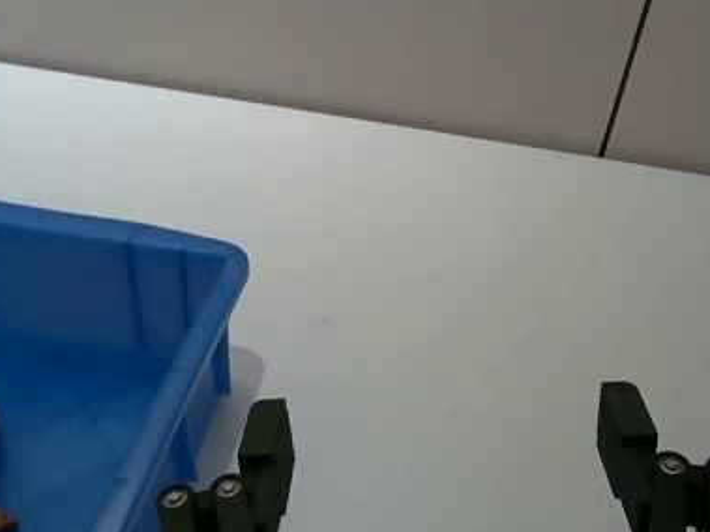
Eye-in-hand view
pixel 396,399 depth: 14.1 inches
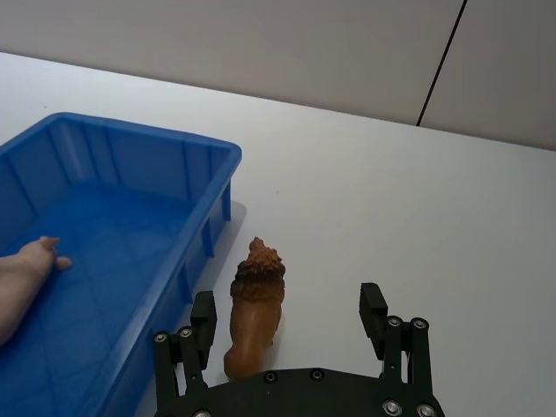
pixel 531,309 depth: 11.3 inches
